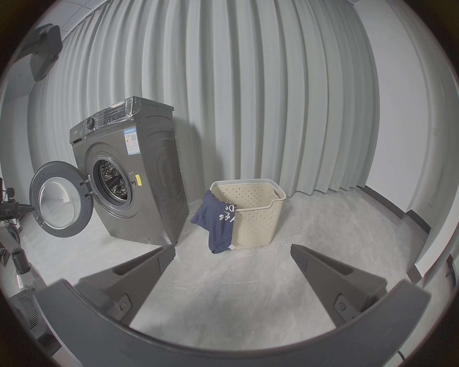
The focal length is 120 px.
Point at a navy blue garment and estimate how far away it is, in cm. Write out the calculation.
Location: (214, 216)
Edges: (195, 213), (232, 232)
Span in pixels = √((232 − 195)² + (232 − 213)²) = 42 px
Real span ≈ 20.1 cm
Distance = focal length × real span ÷ span in pixels = 120 × 20.1 ÷ 42 = 57.4 cm
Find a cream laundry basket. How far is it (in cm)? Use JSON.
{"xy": [259, 199], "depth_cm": 82.9}
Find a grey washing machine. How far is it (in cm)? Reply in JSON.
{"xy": [128, 176], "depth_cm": 49.9}
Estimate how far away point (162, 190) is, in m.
0.612
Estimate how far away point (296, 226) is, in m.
0.838
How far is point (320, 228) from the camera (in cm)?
79.2
